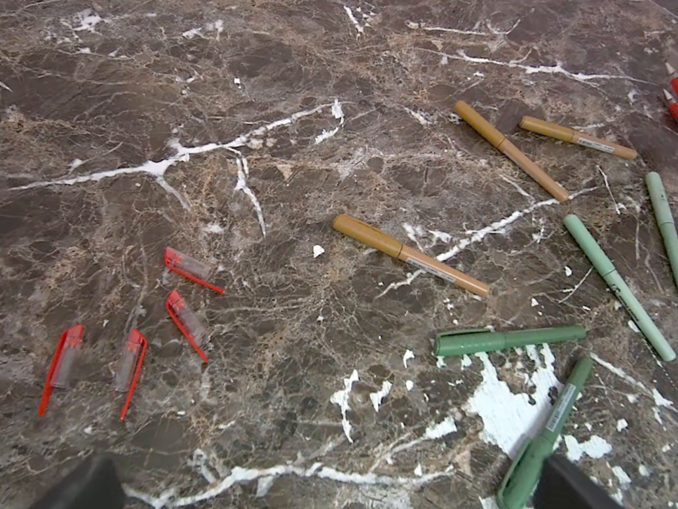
sideways move to the green pen at x=577, y=229: right 9.5 inches
L/R of the tan pen at x=464, y=109 w.r.t. gripper: right
L/R of the green cap at x=468, y=341 w.r.t. gripper: right
TCP to the tan pen at x=464, y=109 along tool axis: 15.2 inches
